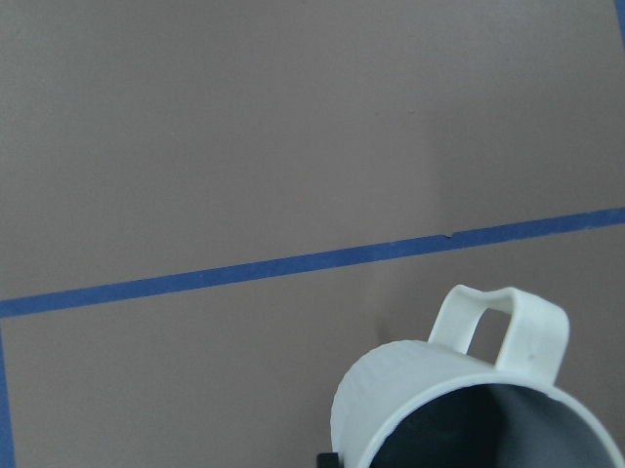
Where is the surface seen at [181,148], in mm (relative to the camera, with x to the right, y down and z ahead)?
(-78, -52, 268)

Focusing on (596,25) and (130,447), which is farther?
(596,25)

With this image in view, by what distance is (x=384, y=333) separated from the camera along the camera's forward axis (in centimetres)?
26.4

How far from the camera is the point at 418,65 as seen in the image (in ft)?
0.90

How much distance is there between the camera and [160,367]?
0.26 m

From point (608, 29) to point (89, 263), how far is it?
34.4 centimetres

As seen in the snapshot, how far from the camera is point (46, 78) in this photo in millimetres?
268

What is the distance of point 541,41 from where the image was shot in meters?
0.28

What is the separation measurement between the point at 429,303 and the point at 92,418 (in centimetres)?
20.4

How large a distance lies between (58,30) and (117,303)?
167 millimetres

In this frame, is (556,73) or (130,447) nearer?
(130,447)

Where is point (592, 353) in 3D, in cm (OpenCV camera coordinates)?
(16.4, 6.9, 26.6)

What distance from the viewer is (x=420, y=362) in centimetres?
19.6

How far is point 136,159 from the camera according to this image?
0.27 m

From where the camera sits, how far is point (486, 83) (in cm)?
27.5

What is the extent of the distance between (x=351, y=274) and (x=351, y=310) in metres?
0.02

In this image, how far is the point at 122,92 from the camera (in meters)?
0.27

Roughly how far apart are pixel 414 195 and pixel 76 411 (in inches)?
9.08

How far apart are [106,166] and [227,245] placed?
3.32 inches

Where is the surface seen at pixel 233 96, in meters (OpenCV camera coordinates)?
(-0.047, -0.084, 0.270)
